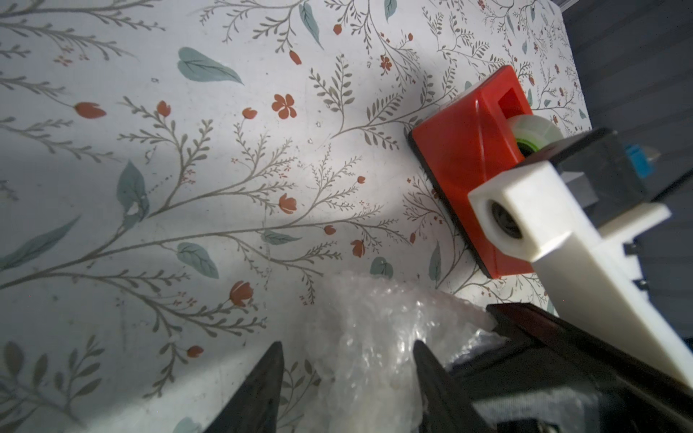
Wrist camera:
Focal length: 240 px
Q: How distant is the red tape dispenser at (472, 169) from the gripper fingertips? Measure in cm. A rough figure will do. Tell me briefly.
A: 15 centimeters.
